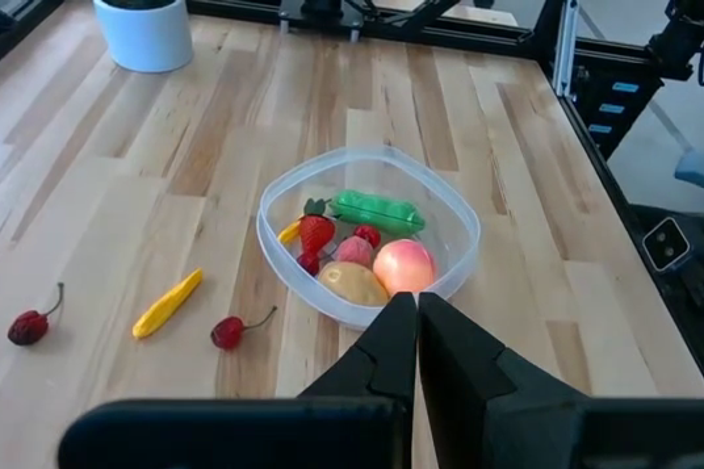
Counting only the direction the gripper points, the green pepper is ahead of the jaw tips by twenty-eight centimetres.
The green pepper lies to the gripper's left.
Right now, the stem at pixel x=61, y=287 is thirty-four centimetres from the gripper tips.
